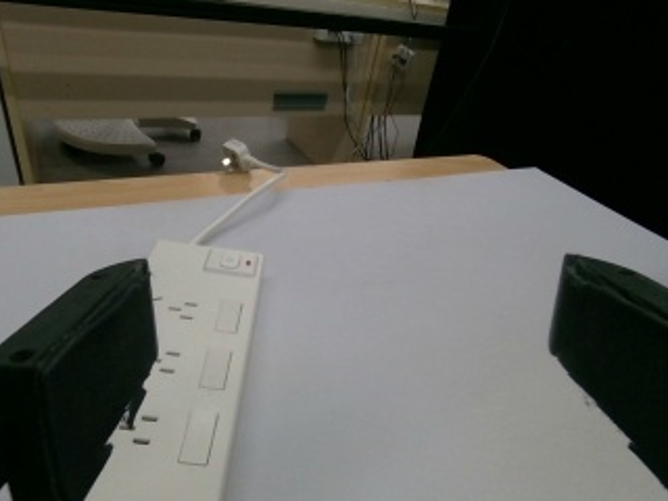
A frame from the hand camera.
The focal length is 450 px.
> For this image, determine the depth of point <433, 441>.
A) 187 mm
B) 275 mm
B
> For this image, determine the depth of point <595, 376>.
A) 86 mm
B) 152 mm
A
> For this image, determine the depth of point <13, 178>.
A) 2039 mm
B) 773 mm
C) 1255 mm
C
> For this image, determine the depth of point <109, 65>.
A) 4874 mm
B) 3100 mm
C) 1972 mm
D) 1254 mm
D
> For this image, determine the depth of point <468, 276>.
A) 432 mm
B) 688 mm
A
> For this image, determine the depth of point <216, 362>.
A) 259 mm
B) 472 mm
A
